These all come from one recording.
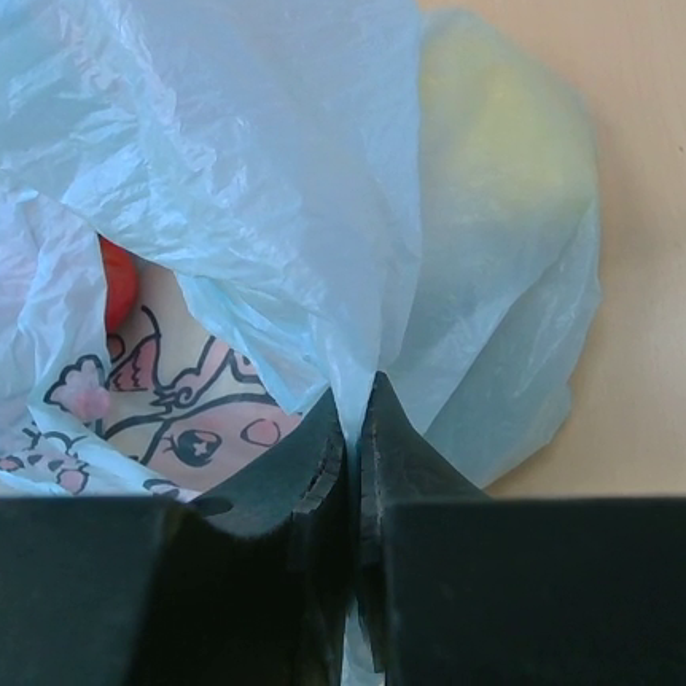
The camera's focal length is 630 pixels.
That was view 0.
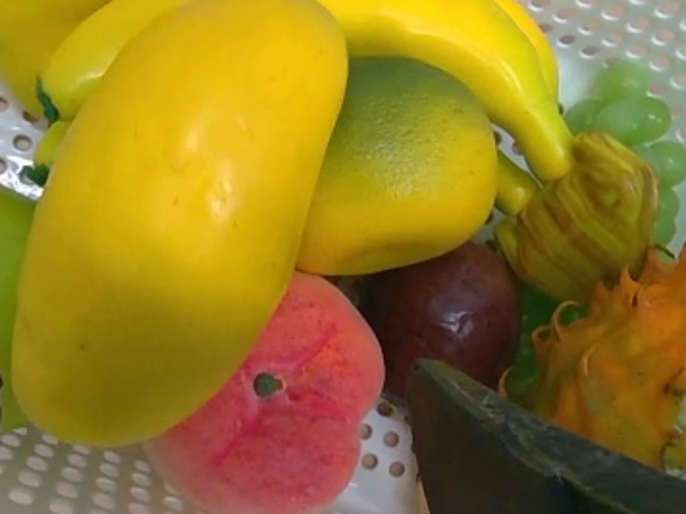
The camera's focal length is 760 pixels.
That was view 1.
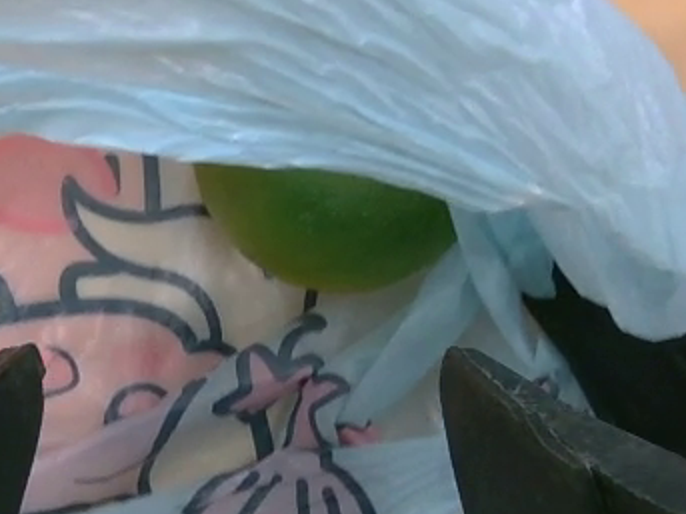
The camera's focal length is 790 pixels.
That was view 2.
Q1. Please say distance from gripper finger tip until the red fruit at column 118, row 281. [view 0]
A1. My estimate: 213 mm.

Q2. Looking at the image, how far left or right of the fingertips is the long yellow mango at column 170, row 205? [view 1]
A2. 7 mm to the left, roughly.

